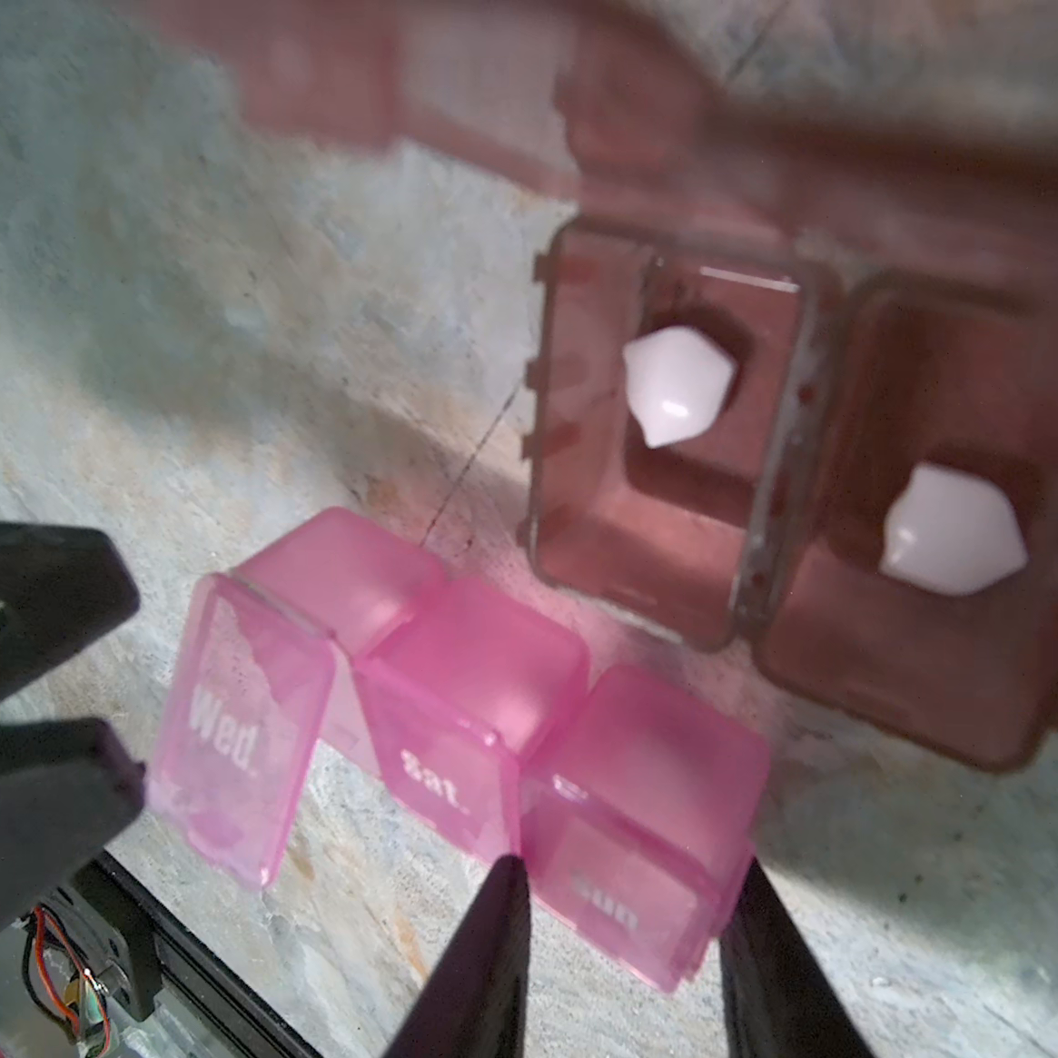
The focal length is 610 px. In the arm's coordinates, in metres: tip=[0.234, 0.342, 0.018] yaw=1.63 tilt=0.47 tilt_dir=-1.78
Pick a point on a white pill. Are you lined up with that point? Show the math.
White pill: pixel (678, 369)
Where the gripper would land: (614, 887)
Offset right in the image ≈ 0.004 m
Offset up in the image ≈ 0.073 m
Image right, in the arm's axes = (cos(yaw), sin(yaw)) = (cos(1.63), sin(1.63)) = (-0.059, 0.998)
Image up, in the arm's axes = (-sin(yaw), cos(yaw)) = (-0.998, -0.059)
Move = offset right × image right + offset up × image up = 0.004 × (-0.059, 0.998) + 0.073 × (-0.998, -0.059) = (-0.073, 0.000) m
Goal = tip + move = (0.234, 0.342) + (-0.073, 0.000) = (0.161, 0.342) m
Distance to move = √((-0.073)² + 0.000²) = 0.073 m
Lined up (within 0.02 m)? 0.073 ≥ 0.02, so no
